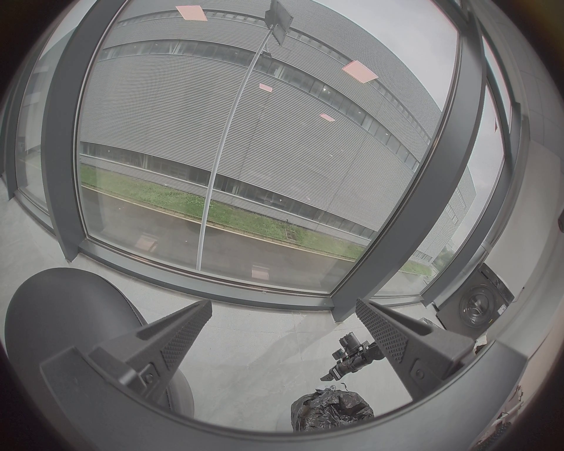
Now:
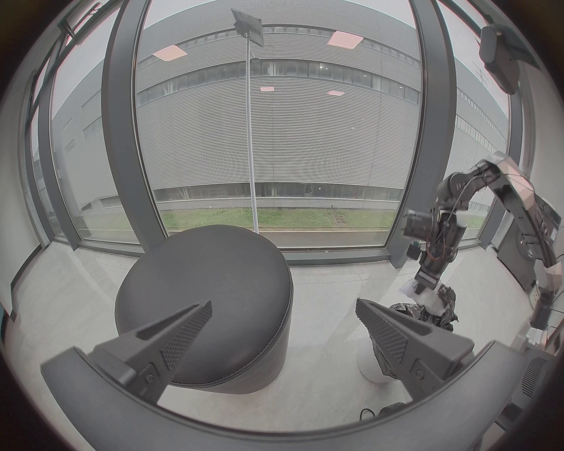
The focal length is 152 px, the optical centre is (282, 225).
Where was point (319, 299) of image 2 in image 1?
[242, 352]
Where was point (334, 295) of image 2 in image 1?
[261, 349]
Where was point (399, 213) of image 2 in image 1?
[356, 268]
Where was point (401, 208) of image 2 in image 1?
[359, 264]
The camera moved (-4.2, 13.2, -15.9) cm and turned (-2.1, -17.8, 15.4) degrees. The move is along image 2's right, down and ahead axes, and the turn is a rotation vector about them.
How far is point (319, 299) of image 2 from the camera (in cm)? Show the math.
Match in image 1: (242, 352)
Lens distortion: too large to triangulate
Estimated depth: about 64.8 cm
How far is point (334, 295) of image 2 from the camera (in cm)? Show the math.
Match in image 1: (261, 349)
Lens distortion: too large to triangulate
Estimated depth: about 66.6 cm
